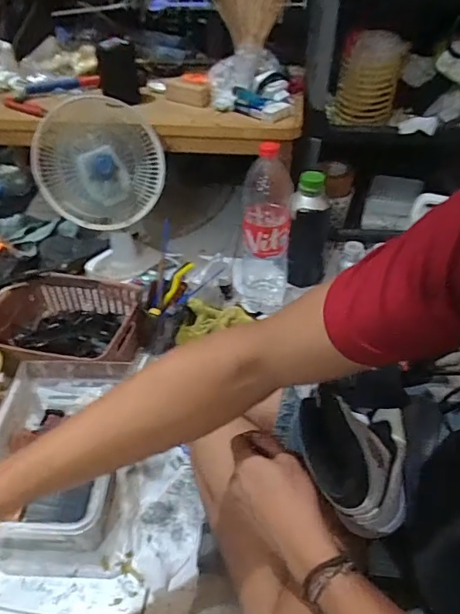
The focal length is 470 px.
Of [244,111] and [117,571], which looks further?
[244,111]

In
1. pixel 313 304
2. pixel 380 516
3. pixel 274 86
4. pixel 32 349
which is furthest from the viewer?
pixel 274 86

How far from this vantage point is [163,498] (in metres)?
0.62

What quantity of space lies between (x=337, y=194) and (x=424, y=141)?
0.677ft

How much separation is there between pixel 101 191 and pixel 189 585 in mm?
661

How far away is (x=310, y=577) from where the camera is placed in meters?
0.36

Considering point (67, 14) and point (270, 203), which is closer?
point (270, 203)

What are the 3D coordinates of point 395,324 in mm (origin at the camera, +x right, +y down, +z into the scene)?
(104, 11, 293)

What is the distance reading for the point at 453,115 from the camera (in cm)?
95.2

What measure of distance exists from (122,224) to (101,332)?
21.4 centimetres

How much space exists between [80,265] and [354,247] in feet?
1.87

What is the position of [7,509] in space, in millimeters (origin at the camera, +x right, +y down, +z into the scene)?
(-180, 163, 369)

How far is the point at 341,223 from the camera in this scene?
1.14 metres

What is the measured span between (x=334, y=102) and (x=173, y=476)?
798 mm

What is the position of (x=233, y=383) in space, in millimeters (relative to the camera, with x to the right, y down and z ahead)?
(3, 66, 396)

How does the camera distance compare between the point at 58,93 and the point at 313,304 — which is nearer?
the point at 313,304

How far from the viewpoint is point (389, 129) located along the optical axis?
928mm

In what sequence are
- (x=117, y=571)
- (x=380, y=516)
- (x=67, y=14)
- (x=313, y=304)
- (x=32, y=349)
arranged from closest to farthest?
(x=313, y=304) → (x=380, y=516) → (x=117, y=571) → (x=32, y=349) → (x=67, y=14)

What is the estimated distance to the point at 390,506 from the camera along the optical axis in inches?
16.75

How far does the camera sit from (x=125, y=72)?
93.4cm

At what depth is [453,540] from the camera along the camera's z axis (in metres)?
0.38

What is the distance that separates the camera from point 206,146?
0.89 m

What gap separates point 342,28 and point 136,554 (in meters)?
1.04
